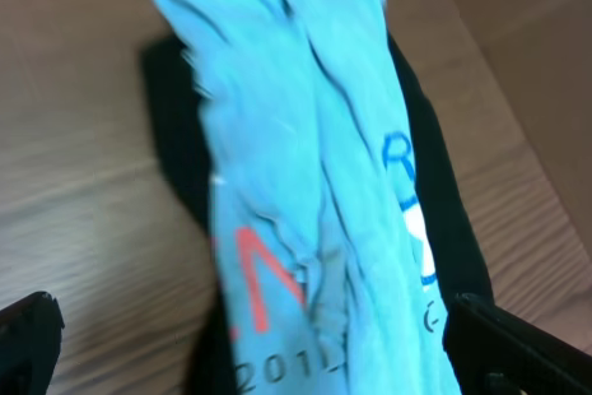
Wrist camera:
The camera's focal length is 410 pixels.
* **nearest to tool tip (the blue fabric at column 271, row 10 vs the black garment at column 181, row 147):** black garment
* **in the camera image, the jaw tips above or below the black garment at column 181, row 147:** below
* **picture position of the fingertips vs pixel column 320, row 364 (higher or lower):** higher
